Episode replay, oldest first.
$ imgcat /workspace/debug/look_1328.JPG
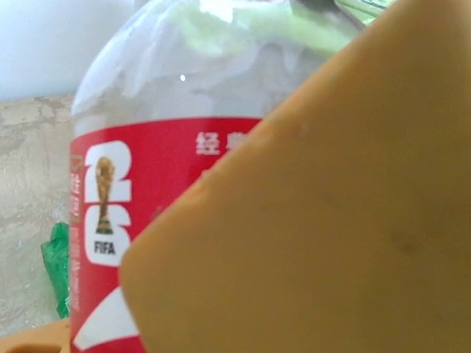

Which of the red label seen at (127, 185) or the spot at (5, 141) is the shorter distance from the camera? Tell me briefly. The red label seen at (127, 185) is closest.
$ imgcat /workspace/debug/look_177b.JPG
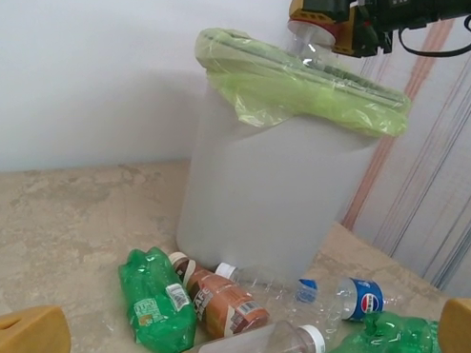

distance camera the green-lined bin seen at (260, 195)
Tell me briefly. 44.7 centimetres.
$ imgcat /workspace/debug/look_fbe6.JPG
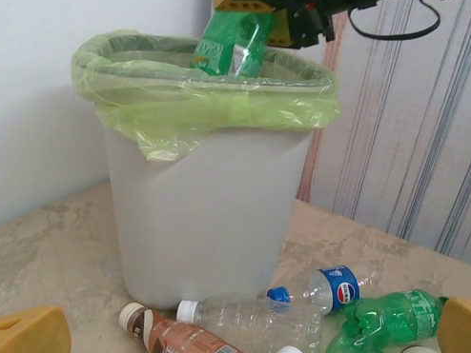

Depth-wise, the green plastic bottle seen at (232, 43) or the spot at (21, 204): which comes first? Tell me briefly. The green plastic bottle seen at (232, 43), it seems.
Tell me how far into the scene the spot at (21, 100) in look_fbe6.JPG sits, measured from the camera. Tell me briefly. That's 58.9 centimetres.
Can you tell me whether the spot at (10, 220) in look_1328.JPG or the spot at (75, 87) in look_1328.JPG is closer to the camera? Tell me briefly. It looks like the spot at (10, 220) in look_1328.JPG is nearer.
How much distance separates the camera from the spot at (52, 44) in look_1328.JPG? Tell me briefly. Roughly 58.9 centimetres.
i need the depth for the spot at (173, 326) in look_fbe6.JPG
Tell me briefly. Roughly 39.3 centimetres from the viewpoint.
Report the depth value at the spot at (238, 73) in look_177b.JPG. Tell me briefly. 38.3 centimetres, roughly.
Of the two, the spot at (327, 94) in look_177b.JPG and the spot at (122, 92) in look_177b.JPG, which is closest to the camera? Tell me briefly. Pretty sure it's the spot at (327, 94) in look_177b.JPG.
